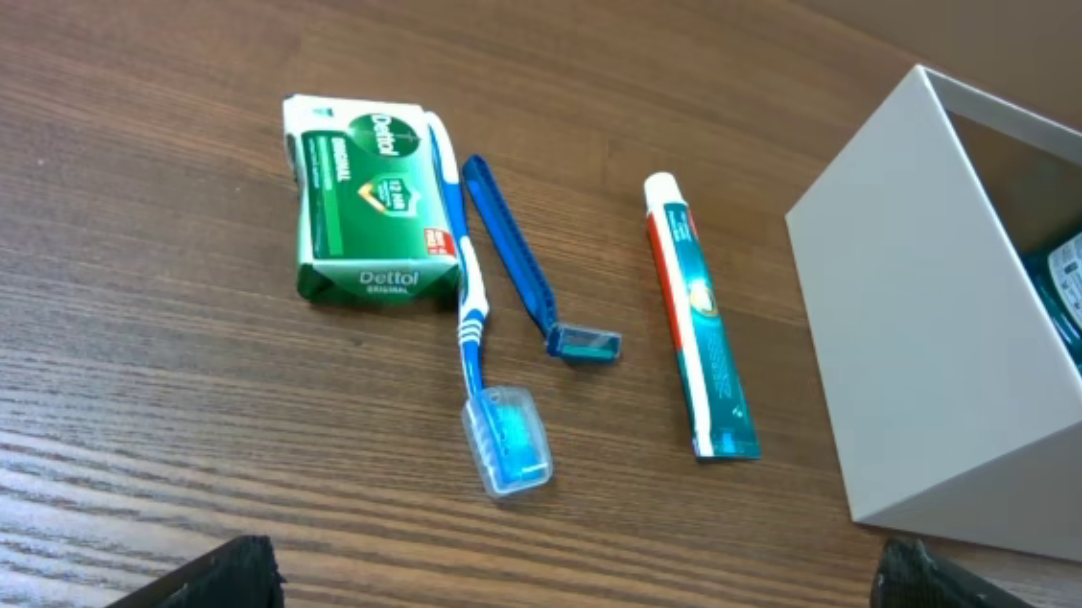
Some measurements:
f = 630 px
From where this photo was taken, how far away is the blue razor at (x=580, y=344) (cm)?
Its depth is about 24.6 centimeters.

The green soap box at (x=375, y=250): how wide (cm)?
Close to 4.9 centimeters.

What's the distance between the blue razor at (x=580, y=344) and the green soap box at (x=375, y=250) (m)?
The distance is about 0.084 meters.

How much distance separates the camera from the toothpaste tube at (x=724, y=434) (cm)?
It's 24.7 centimeters away.

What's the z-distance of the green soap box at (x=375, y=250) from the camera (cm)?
Its depth is about 21.5 centimeters.

